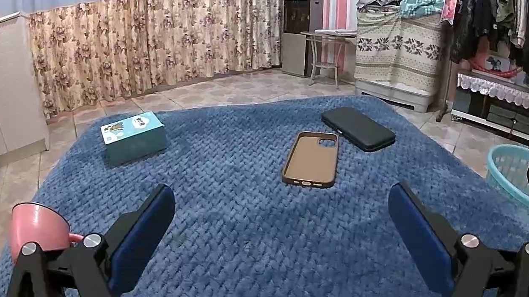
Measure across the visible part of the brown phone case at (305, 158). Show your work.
Physical span: about 7.7 cm
Opposite edges: (288, 157), (336, 161)
Span in pixels = sqrt((336 - 288)^2 + (161 - 157)^2) = 48 px
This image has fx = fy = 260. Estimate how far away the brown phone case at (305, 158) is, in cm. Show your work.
Distance = focal length * physical span / span in pixels = 260 * 7.7 / 48 = 41.7 cm
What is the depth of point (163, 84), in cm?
244.9
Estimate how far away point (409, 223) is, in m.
0.086
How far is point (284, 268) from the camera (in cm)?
22.7
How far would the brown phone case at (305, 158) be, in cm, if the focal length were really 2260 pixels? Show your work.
Distance = focal length * physical span / span in pixels = 2260 * 7.7 / 48 = 362.5 cm
